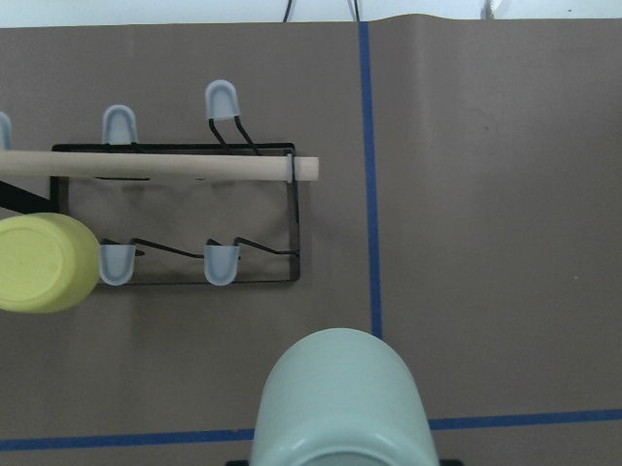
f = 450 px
Depth estimate for the spot at pixel 121,122, please. (in cm)
27.9
Which of the spot at pixel 415,451 and the spot at pixel 480,398 is at the greater distance from the camera?
spot at pixel 480,398
I need to know if the spot at pixel 471,21 is closer than 20 centimeters to the camera.
No.
How long would a straight line from the spot at pixel 121,122 to the spot at pixel 614,80 be (cm)?
47.6
